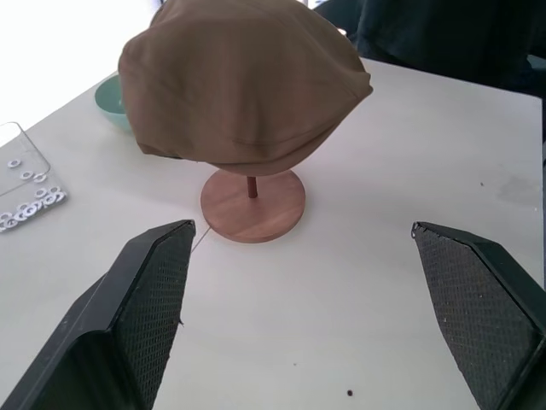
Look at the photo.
- Could you check if point (237, 247) is closer to the camera than 860 mm?
- Yes
- Give a pixel on the cap, and its distance along the optical axis in mm.
- (243, 85), 245 mm
- If I'm looking through this camera, how far away is point (277, 102)?
- 254 mm
